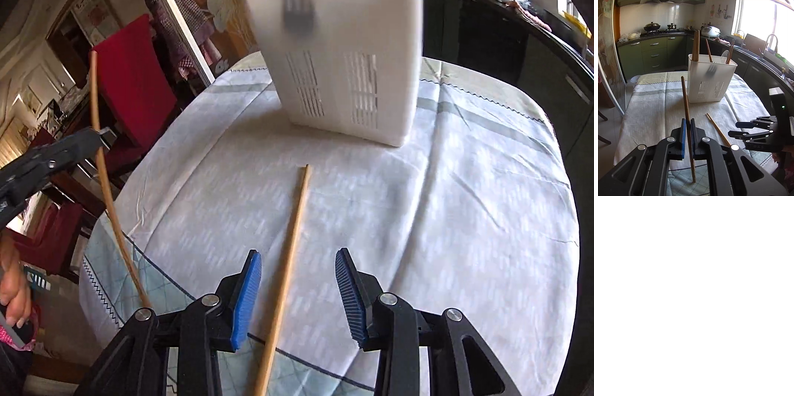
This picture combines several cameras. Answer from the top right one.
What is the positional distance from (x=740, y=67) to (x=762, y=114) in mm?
730

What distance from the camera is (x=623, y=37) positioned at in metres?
0.973

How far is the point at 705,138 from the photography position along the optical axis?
8.0 centimetres

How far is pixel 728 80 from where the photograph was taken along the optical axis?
281 millimetres

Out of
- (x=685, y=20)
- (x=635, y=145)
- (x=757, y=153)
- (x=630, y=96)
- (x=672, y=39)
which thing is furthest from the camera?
(x=685, y=20)

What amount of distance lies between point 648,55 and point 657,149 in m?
1.688

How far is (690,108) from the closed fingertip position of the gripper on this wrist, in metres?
0.180

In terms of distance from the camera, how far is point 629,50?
1.058 metres

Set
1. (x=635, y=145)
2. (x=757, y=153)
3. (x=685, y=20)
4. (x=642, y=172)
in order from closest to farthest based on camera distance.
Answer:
(x=642, y=172) → (x=635, y=145) → (x=757, y=153) → (x=685, y=20)

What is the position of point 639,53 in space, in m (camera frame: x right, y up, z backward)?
(-0.919, 0.762, -1.206)

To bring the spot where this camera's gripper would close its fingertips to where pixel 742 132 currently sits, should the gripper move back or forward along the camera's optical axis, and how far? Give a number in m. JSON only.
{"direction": "forward", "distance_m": 0.050}

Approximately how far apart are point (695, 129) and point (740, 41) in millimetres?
1646

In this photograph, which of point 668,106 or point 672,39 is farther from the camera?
point 672,39

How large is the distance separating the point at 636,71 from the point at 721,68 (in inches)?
65.86

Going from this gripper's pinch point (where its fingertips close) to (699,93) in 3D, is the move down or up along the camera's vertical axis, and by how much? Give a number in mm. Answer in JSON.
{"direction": "up", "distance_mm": 50}

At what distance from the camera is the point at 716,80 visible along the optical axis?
0.273 meters

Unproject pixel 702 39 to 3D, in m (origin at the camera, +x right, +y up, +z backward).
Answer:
(0.118, 0.886, -1.198)

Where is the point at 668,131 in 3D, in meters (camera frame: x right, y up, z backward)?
(-0.075, -0.095, -0.239)

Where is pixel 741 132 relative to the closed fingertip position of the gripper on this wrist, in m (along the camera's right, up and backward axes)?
(0.116, -0.041, -0.052)

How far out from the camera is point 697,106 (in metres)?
0.320

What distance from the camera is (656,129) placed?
23.6cm

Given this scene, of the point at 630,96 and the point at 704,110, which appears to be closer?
the point at 704,110

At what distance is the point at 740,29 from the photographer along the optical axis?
1.212 metres

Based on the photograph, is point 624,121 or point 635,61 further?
point 635,61

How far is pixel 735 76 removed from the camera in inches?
21.14

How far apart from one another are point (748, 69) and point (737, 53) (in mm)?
208

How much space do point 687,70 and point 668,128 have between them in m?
1.751
